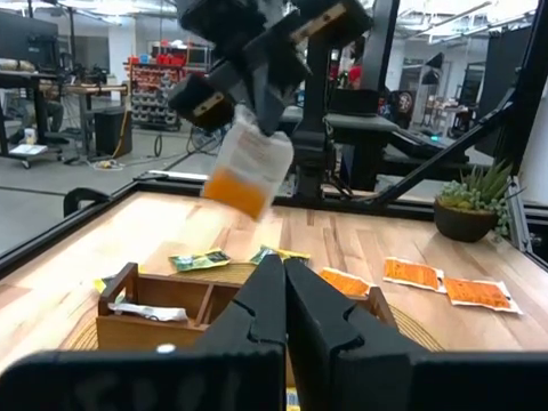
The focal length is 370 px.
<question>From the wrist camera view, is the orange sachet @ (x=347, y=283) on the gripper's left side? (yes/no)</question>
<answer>no</answer>
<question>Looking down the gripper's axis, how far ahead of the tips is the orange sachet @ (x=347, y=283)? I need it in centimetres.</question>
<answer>~36.5 centimetres</answer>
